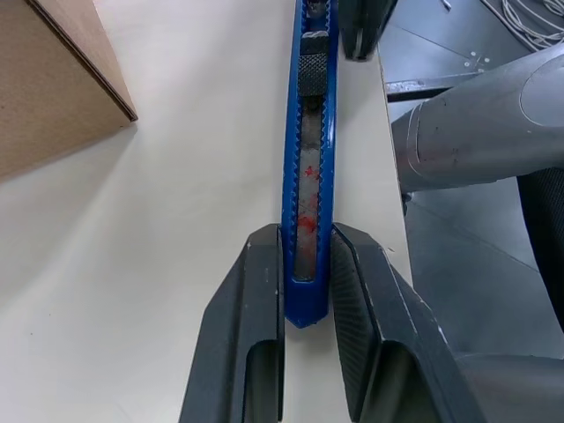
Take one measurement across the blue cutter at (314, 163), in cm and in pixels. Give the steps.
Real size ≈ 1.4 cm
Endpoints: (284, 162), (333, 164)
Size in pixels = √((333 - 284)² + (164 - 162)²) = 49 px
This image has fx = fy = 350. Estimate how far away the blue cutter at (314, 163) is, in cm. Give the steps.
Depth = focal length · real size / size in pixels = 350 · 1.4 / 49 = 10.0 cm
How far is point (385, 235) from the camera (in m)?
0.10
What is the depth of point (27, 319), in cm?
11.6
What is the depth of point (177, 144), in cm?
12.6
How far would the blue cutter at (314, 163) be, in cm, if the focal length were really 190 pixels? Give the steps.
Depth = focal length · real size / size in pixels = 190 · 1.4 / 49 = 5.4 cm
